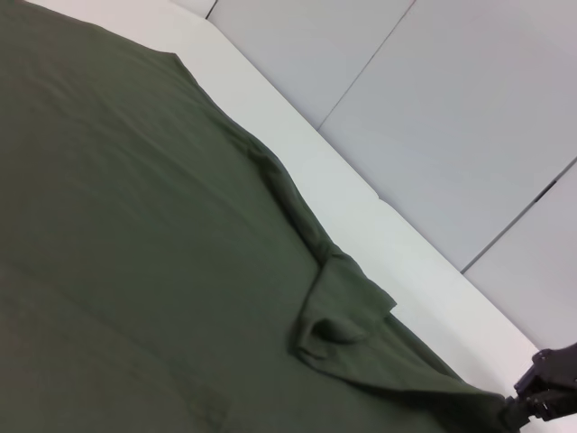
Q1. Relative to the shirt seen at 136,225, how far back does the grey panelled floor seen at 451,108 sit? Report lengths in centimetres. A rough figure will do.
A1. 48 cm.

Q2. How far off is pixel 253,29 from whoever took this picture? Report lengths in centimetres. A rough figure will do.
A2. 112 cm.

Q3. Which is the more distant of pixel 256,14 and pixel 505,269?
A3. Pixel 256,14.

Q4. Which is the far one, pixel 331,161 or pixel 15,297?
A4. Pixel 331,161.

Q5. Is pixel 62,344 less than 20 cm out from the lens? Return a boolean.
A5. False

